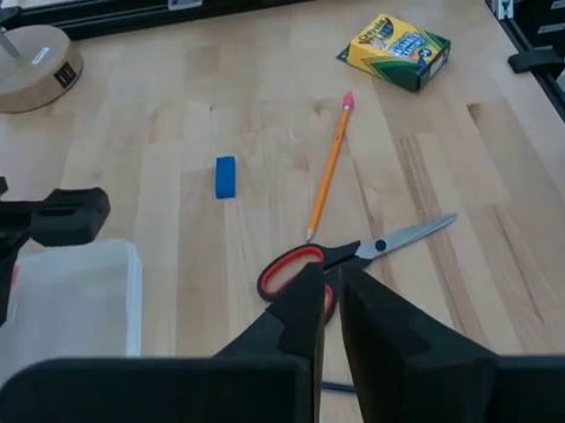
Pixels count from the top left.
(1) Is the arm lined up on the scissors, give or take 40 mm?
Solution: Nope.
(2) How far must I translate sideways so my jaws align with the orange pencil?
Solution: Right by 47 mm.
(3) I want to know how far the scissors is from the camera.
Solution: 347 mm.
(4) Which way in the onboard image, up or down, gets the tool pointing at the orange pencil?
Solution: Up.
(5) Along the approach axis, how far is the orange pencil ahead of the jaws?
Solution: 364 mm.
